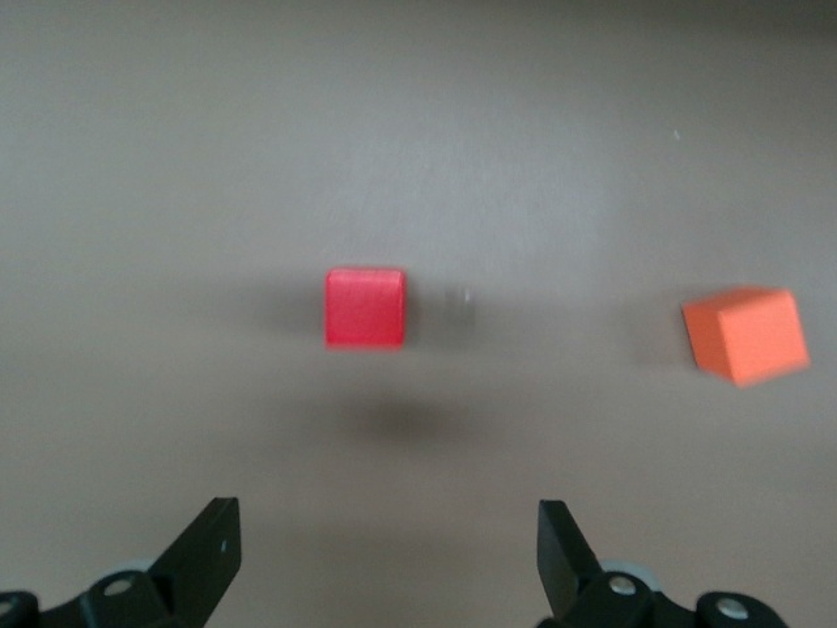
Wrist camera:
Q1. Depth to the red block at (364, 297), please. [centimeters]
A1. About 33cm from the camera.

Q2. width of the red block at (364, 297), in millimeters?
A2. 52mm or so.

